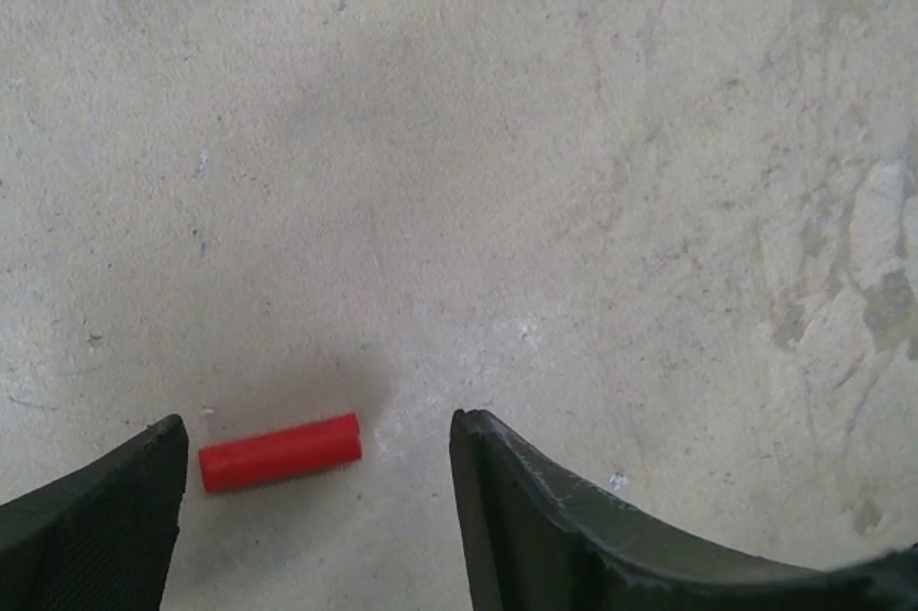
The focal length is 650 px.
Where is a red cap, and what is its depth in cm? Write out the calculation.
Pixel: (281, 452)
Edge pixels: (200, 473), (360, 437)
Size in pixels = sqrt((360 - 200)**2 + (473 - 437)**2) = 164 px
True size ~ 4.2 cm
Depth = focal length * true size / size in pixels = 650 * 4.2 / 164 = 16.6 cm
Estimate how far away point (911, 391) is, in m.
0.232
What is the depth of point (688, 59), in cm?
19.7
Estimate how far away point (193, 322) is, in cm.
16.2
